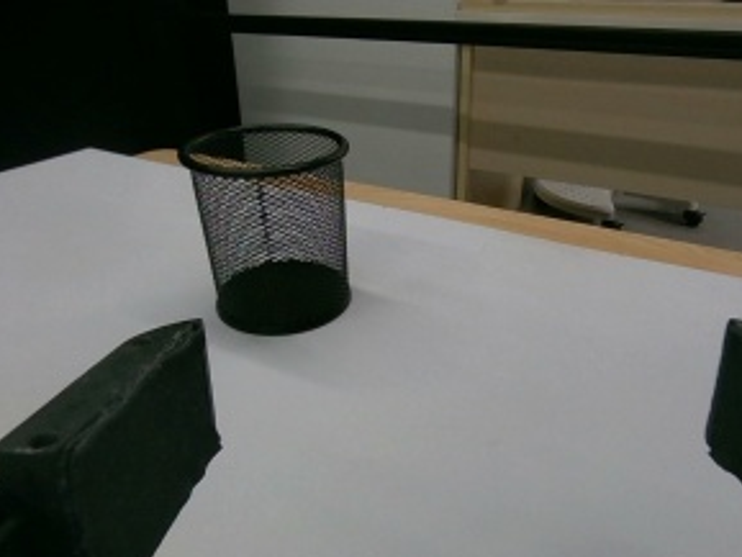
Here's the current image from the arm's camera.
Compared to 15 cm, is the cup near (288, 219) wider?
no
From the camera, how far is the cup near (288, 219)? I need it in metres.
Maybe 0.289 m.
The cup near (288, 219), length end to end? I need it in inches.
close to 4.9 in
